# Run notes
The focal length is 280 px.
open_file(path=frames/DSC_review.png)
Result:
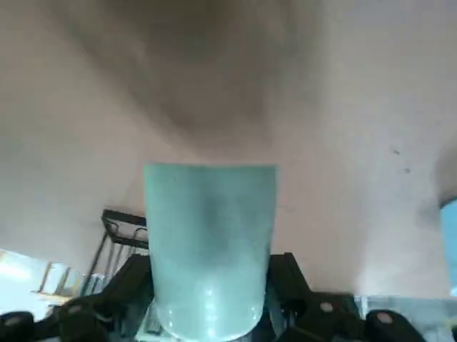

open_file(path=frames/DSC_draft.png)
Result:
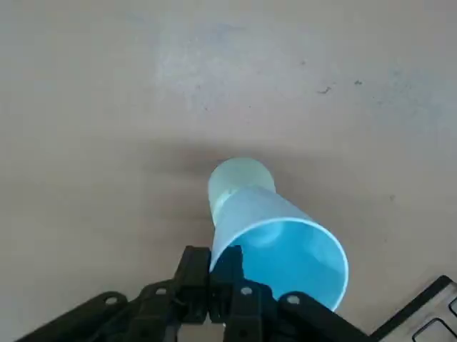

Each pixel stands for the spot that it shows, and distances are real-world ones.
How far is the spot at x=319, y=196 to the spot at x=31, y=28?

13.4 inches.

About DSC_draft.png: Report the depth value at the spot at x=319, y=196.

12.2 inches.

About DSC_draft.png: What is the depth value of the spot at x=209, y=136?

11.6 inches.

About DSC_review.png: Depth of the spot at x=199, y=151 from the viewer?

10.2 inches.

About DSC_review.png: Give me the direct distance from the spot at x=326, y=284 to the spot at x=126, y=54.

24.8 inches.

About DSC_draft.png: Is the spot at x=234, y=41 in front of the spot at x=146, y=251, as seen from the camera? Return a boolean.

True

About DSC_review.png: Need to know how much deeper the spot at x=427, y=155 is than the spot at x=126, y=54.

1.8 inches.

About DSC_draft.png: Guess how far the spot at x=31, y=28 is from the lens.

10.5 inches.

